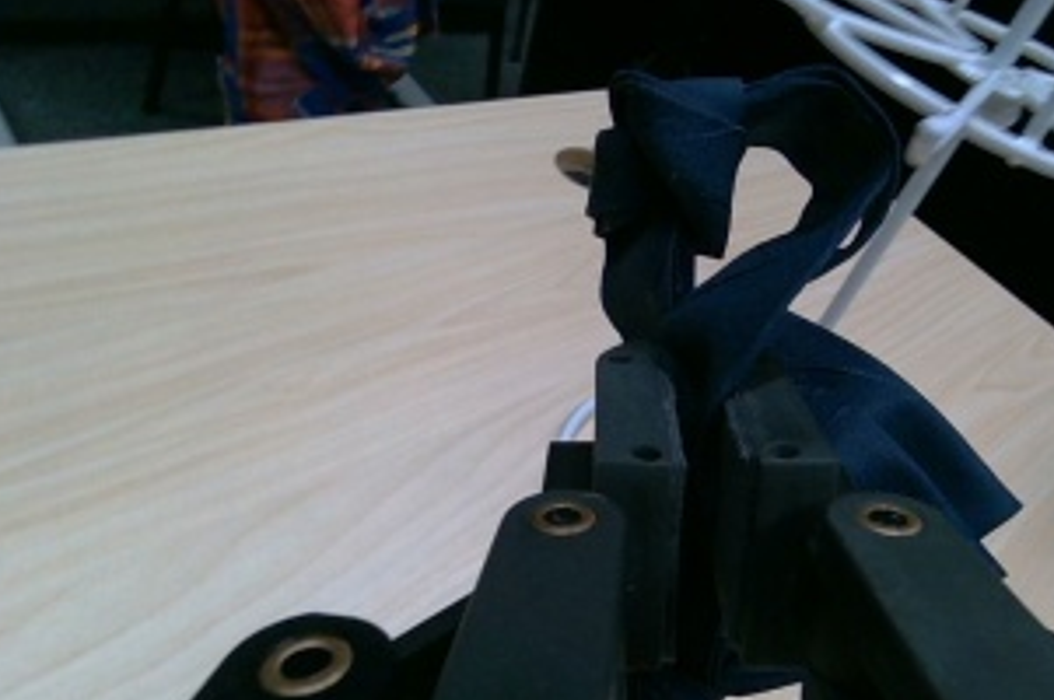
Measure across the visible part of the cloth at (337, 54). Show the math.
Physical size: about 22.3 cm
Edges: (225, 54), (411, 54)
Apparent size = 411 - 225 = 186 px
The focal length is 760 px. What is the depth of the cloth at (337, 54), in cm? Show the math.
Distance = focal length * physical size / apparent size = 760 * 22.3 / 186 = 91.1 cm
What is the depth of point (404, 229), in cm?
39.5
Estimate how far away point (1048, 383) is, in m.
0.51
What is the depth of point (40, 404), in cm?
26.5
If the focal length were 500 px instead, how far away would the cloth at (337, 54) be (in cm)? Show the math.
Distance = focal length * physical size / apparent size = 500 * 22.3 / 186 = 59.9 cm
